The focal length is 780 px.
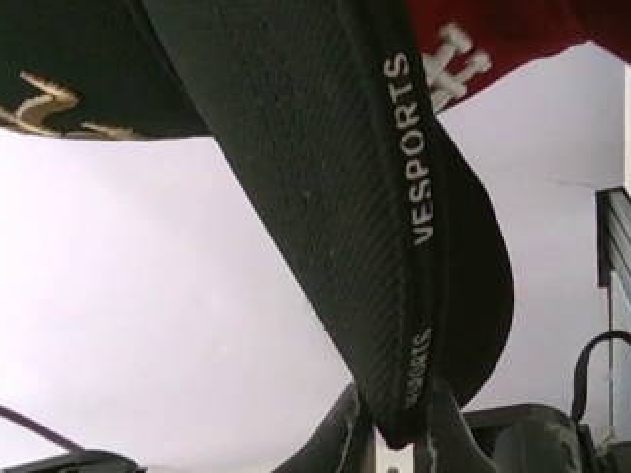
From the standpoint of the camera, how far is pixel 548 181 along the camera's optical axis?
2.194ft

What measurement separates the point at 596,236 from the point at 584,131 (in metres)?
0.102

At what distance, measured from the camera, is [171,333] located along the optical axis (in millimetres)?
785

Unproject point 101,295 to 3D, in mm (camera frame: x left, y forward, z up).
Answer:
(200, 772, -58)

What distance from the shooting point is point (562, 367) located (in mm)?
750

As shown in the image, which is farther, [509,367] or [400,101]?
[509,367]

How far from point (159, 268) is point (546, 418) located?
0.439 m

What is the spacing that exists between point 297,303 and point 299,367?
0.245ft

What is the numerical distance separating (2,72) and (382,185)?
3.88 inches

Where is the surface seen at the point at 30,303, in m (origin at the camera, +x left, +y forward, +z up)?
(0.268, 0.780, -0.066)

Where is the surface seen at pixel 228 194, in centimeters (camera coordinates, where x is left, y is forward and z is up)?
(7.4, 71.3, 3.5)

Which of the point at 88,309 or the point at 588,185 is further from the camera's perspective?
the point at 88,309

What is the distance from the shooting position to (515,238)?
697mm

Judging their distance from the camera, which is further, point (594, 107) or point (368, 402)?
point (594, 107)

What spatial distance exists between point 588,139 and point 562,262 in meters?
0.119

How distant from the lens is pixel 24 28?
0.163 m

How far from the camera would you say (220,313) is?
770mm

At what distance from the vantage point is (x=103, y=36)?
15.7 centimetres

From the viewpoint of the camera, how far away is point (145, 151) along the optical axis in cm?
70.3

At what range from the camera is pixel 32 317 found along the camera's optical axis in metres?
0.788

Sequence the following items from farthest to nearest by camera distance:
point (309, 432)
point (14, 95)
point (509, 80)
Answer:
point (309, 432) > point (509, 80) > point (14, 95)

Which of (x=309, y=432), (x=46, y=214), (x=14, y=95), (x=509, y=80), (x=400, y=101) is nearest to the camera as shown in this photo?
(x=400, y=101)

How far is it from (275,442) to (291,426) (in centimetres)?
2.9
